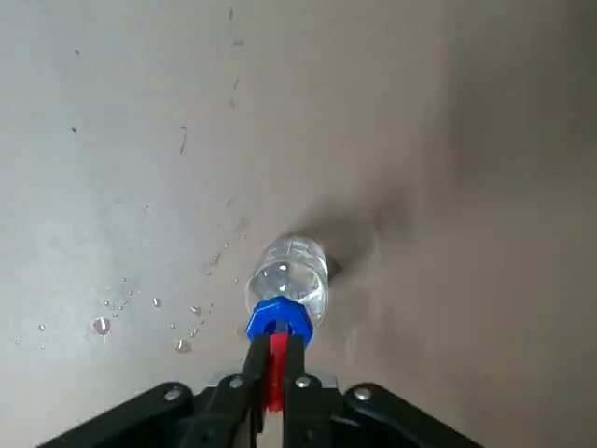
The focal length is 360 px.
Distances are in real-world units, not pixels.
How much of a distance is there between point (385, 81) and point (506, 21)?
90mm

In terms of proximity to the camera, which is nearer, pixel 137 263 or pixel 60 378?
pixel 137 263

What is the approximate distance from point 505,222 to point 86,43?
1.136 ft

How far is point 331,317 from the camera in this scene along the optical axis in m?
0.310

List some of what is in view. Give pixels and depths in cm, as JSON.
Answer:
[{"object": "blue collar", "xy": [277, 319], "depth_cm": 19.1}, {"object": "dropper bottle", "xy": [286, 281], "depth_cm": 22.2}]

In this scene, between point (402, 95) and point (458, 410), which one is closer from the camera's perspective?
point (402, 95)

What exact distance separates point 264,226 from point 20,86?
21.3 cm

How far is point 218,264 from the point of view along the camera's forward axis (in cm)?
30.2

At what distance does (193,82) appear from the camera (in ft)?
0.876

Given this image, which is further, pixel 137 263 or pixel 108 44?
pixel 137 263

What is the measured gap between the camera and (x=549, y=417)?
32.7 cm

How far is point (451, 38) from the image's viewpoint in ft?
0.833

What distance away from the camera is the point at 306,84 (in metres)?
0.265

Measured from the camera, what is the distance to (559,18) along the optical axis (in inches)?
9.78

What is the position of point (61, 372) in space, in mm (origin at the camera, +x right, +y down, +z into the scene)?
(-222, 137, 333)

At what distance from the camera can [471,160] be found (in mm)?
274

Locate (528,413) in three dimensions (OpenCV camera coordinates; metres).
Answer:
(0.208, 0.171, 0.327)

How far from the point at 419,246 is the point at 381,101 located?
0.118m
